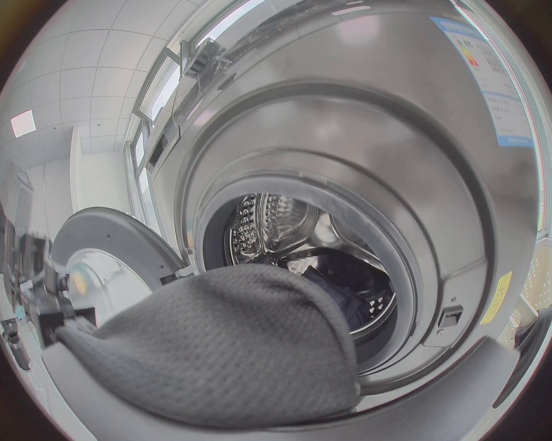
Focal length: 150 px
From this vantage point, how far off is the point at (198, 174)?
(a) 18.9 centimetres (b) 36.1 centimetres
(a)
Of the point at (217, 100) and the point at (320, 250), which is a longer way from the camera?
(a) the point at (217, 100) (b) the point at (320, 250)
(b)
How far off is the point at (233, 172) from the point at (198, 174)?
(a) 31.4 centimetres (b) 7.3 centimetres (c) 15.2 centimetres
(b)
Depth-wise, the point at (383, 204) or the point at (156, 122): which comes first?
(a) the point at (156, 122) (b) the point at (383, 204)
(b)
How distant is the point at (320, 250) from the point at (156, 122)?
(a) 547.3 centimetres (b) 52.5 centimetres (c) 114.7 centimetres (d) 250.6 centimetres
(b)
